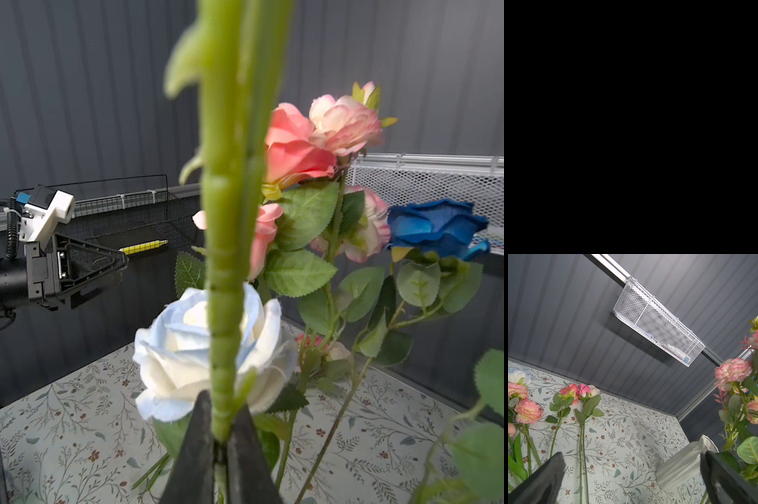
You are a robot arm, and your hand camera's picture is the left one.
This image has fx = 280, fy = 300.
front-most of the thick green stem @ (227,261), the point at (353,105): thick green stem @ (227,261)
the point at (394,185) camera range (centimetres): 59.4
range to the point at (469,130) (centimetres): 53.5
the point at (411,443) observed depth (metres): 0.564
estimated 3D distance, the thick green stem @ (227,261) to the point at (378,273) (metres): 0.237
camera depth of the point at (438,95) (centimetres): 54.9
